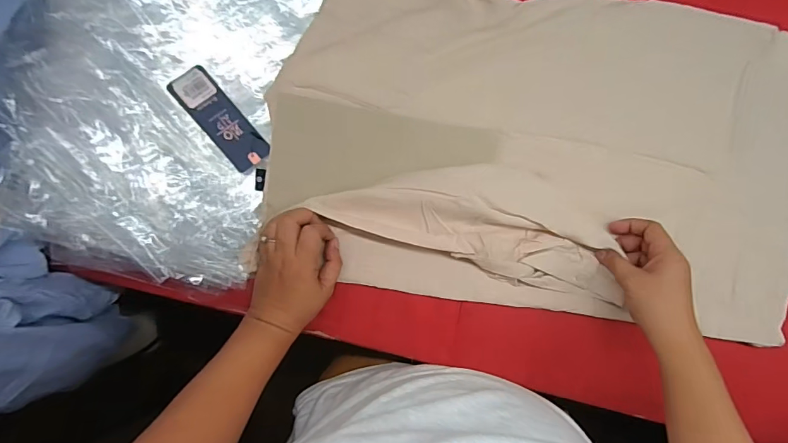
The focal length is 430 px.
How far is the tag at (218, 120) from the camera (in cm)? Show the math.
Edges: (180, 75), (261, 167)
Physical size ≈ 13.9 cm
Size in pixels = √((261 - 180)² + (167 - 75)²) = 123 px
Distance from the camera = focal length × physical size / size in pixels = 430 × 13.9 / 123 = 48.6 cm
